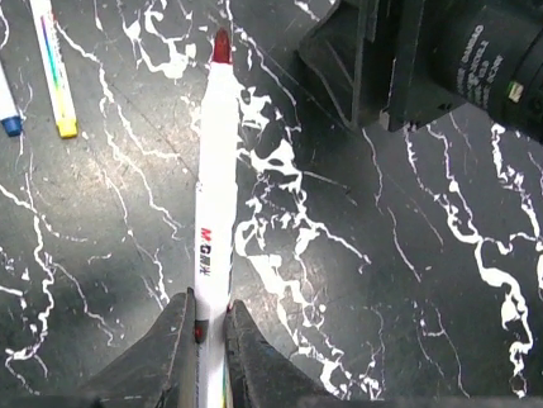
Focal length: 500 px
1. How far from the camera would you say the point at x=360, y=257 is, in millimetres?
Roughly 321 millimetres from the viewpoint.
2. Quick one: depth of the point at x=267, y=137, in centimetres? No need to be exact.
I'd estimate 31 centimetres.
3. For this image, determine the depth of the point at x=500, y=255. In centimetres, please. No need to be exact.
Roughly 36 centimetres from the viewpoint.
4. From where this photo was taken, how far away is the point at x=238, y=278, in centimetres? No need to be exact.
It's roughly 29 centimetres from the lens.
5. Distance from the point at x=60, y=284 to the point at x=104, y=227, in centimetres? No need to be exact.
roughly 4 centimetres
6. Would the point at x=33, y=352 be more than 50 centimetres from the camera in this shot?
no
